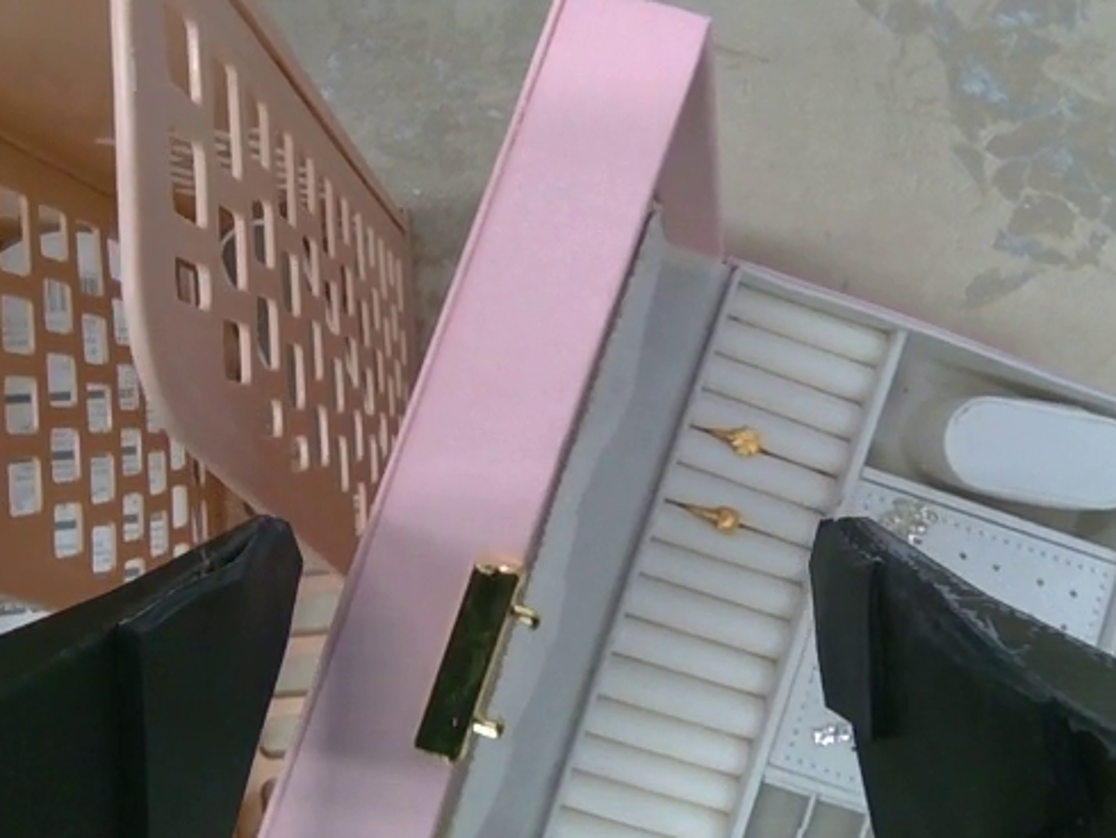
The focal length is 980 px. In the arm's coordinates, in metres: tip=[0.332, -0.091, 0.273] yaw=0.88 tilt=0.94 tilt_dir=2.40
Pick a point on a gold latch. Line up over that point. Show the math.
Gold latch: at (493, 609)
Spot straight below the gripper: (565, 534)
Gap right in the picture ≈ -0.011 m
Gap up in the picture ≈ -0.012 m
Picture right, in the arm's axes = (cos(yaw), sin(yaw)) = (cos(0.88), sin(0.88)) = (0.637, 0.771)
Picture up, in the arm's axes = (-sin(yaw), cos(yaw)) = (-0.771, 0.637)
Move = gap right × picture right + gap up × picture up = -0.011 × (0.637, 0.771) + (-0.012) × (-0.771, 0.637) = (0.002, -0.016) m
Goal = tip + move = (0.332, -0.091) + (0.002, -0.016) = (0.334, -0.107) m
Length of the move = √(0.002² + (-0.016)²) = 0.016 m
Lined up before the move (within 0.02 m)? 0.016 < 0.02, so yes
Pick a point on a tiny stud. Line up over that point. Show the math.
Tiny stud: at (720, 518)
Spot straight below the gripper: (565, 534)
Gap right in the picture ≈ 0.056 m
Gap up in the picture ≈ -0.004 m
Picture right, in the arm's axes = (cos(yaw), sin(yaw)) = (cos(0.88), sin(0.88)) = (0.637, 0.771)
Picture up, in the arm's axes = (-sin(yaw), cos(yaw)) = (-0.771, 0.637)
Move = gap right × picture right + gap up × picture up = 0.056 × (0.637, 0.771) + (-0.004) × (-0.771, 0.637) = (0.039, 0.041) m
Goal = tip + move = (0.332, -0.091) + (0.039, 0.041) = (0.371, -0.050) m
Length of the move = √(0.039² + 0.041²) = 0.057 m
Lined up before the move (within 0.02 m)? 0.057 ≥ 0.02, so no
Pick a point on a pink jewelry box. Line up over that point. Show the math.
Pink jewelry box: at (572, 750)
Spot straight below the gripper: (565, 534)
Gap right in the picture ≈ 0.006 m
Gap up in the picture ≈ -0.082 m
Picture right, in the arm's axes = (cos(yaw), sin(yaw)) = (cos(0.88), sin(0.88)) = (0.637, 0.771)
Picture up, in the arm's axes = (-sin(yaw), cos(yaw)) = (-0.771, 0.637)
Move = gap right × picture right + gap up × picture up = 0.006 × (0.637, 0.771) + (-0.082) × (-0.771, 0.637) = (0.067, -0.048) m
Goal = tip + move = (0.332, -0.091) + (0.067, -0.048) = (0.399, -0.139) m
Length of the move = √(0.067² + (-0.048)²) = 0.082 m
Lined up before the move (within 0.02 m)? 0.082 ≥ 0.02, so no
